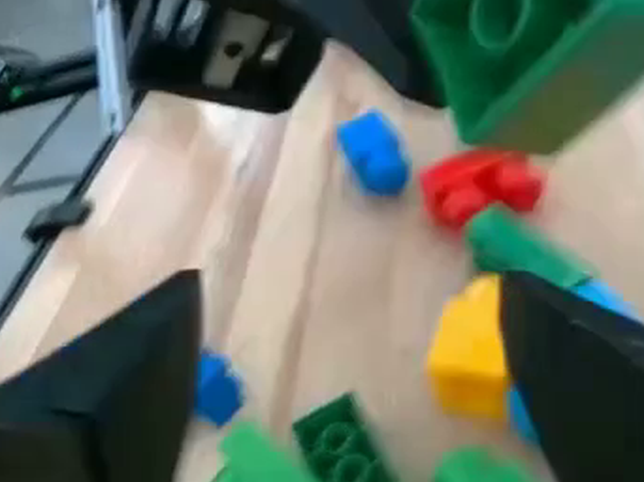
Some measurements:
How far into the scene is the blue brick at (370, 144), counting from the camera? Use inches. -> About 15.0 in
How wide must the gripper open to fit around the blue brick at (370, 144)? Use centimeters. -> About 3.3 cm
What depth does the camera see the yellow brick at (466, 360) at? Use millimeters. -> About 248 mm
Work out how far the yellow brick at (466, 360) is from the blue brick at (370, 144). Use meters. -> About 0.167 m
